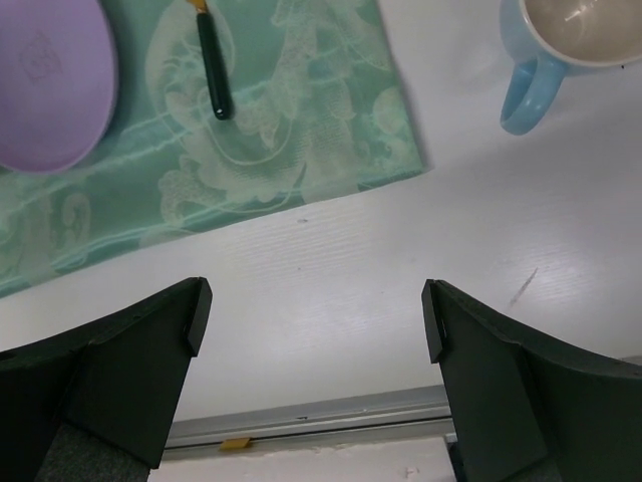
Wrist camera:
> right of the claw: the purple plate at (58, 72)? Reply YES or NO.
NO.
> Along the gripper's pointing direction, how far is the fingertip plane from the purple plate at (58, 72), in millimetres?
Roughly 257mm ahead of the tips.
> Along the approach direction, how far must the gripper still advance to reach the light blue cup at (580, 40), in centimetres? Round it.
Approx. 19cm.
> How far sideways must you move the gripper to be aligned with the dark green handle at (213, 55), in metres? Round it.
About 0.09m to the left, I think.
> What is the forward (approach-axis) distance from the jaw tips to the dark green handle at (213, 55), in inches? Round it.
About 9in, forward only.
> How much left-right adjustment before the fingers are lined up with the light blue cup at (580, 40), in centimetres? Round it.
Best guess: 17cm to the right.
